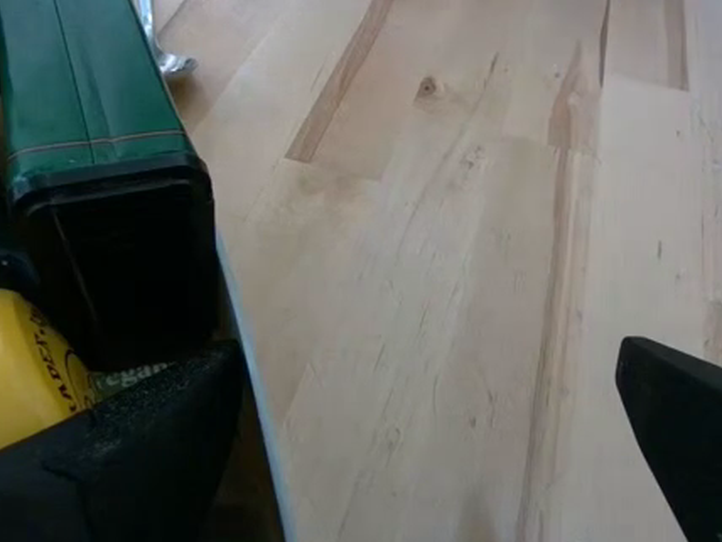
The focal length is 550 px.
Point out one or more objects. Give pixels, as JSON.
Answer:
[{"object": "green box", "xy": [91, 93]}]

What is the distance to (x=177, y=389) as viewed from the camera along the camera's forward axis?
0.276 feet

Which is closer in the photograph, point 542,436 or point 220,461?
point 220,461

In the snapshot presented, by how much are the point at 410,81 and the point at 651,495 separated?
20.5 cm

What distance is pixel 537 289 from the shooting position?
0.679 feet

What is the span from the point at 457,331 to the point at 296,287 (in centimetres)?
6.2

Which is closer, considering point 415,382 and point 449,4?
point 415,382

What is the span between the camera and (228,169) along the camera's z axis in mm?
234

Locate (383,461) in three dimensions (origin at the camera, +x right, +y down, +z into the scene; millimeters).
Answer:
(7, 60, 172)

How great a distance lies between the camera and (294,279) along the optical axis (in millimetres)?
206

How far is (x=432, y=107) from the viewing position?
26.1 cm

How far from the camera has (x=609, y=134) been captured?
0.835 feet

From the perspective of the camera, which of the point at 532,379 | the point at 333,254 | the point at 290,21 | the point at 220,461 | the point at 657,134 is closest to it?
the point at 220,461

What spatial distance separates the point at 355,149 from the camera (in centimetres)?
24.3

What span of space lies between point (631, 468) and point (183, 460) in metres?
0.147

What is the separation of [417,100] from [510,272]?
0.102 metres

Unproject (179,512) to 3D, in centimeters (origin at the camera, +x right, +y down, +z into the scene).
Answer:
(-2.7, 3.6, 8.3)

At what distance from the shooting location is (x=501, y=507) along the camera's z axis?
165 millimetres
